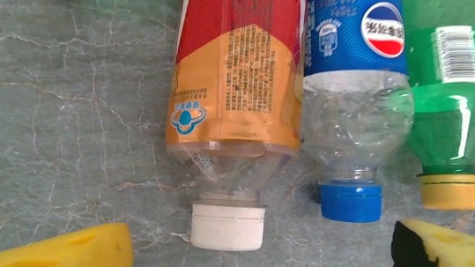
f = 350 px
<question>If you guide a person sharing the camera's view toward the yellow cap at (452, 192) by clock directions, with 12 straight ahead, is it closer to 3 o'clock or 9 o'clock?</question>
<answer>3 o'clock</answer>
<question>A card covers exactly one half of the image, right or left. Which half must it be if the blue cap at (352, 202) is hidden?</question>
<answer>right</answer>
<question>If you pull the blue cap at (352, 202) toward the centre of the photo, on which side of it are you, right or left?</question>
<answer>left</answer>
